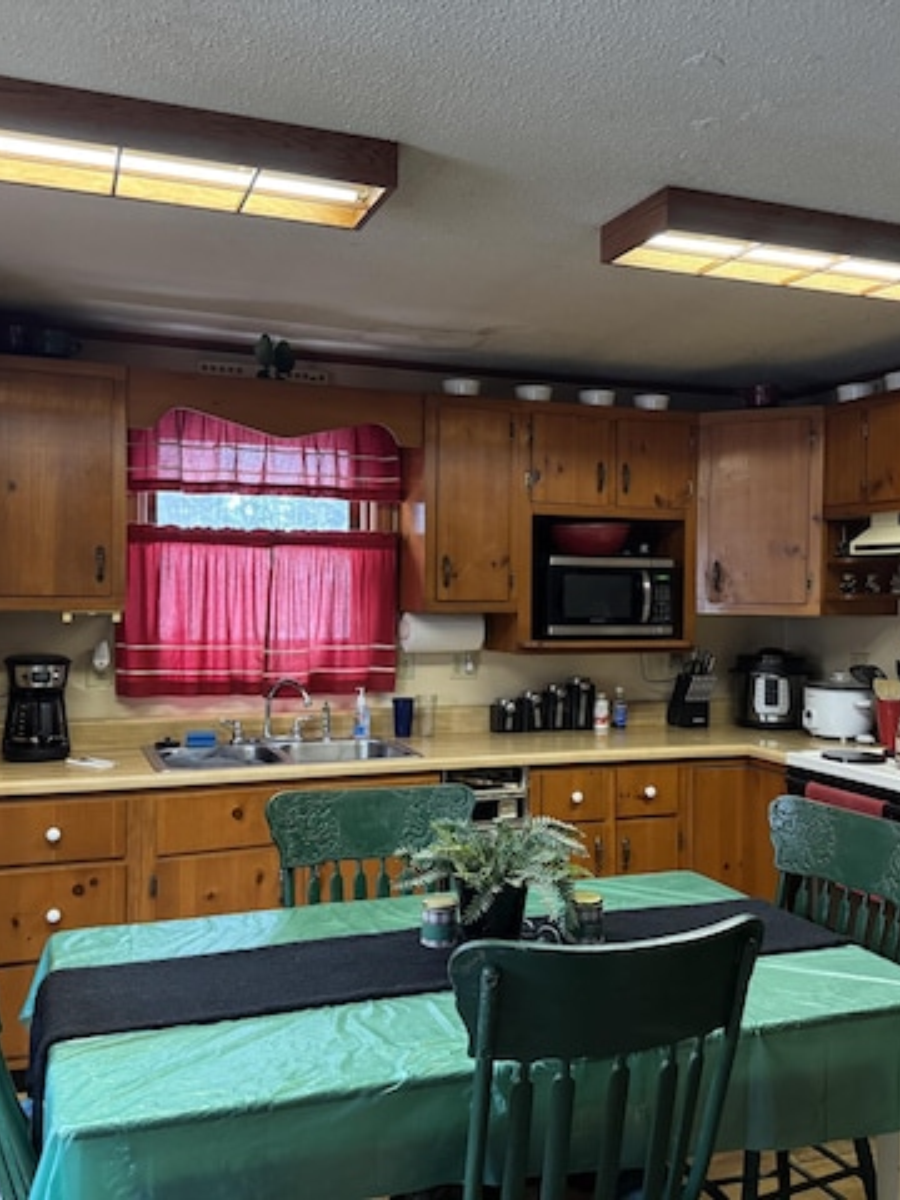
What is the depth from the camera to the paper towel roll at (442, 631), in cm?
431.6
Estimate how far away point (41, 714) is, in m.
3.56
